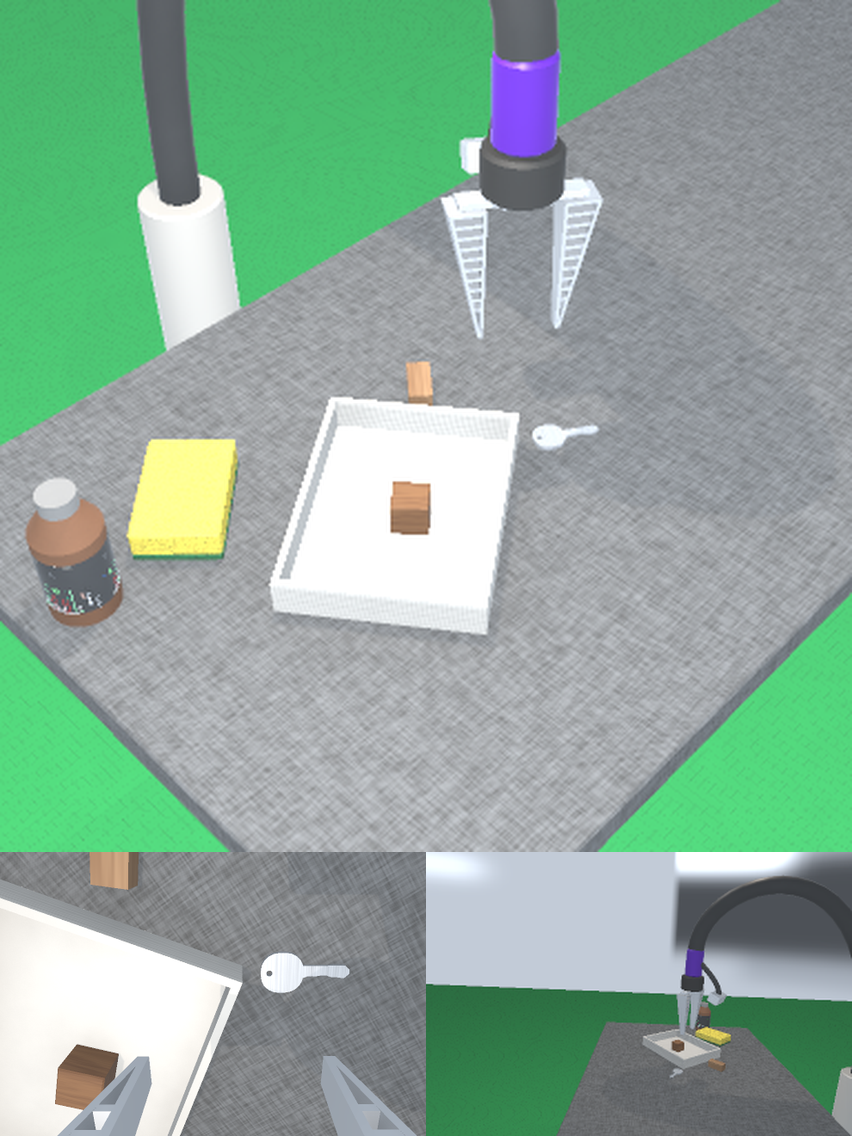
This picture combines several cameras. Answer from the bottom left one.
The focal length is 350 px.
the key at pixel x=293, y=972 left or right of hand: right
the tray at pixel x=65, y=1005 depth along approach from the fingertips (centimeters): 11.8
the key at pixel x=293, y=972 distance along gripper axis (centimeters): 11.4
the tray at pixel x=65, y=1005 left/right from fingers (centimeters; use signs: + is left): 11.6
